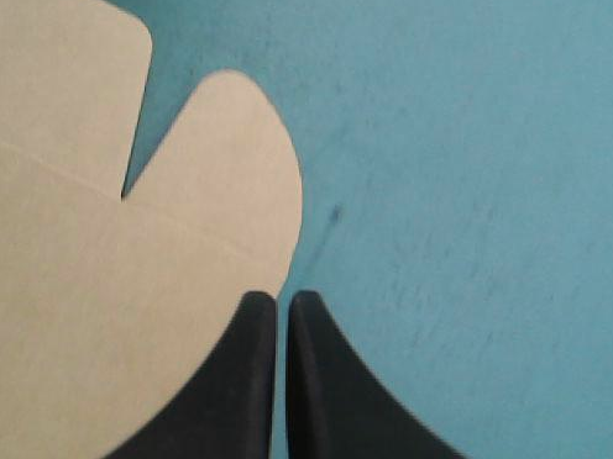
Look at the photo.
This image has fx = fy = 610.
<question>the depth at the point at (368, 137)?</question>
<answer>around 36.2cm</answer>
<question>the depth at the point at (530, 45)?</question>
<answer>around 37.8cm</answer>
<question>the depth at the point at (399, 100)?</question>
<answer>around 36.5cm</answer>
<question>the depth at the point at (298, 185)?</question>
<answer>around 35.3cm</answer>
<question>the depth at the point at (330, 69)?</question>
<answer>around 36.1cm</answer>
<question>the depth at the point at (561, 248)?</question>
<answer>around 37.2cm</answer>
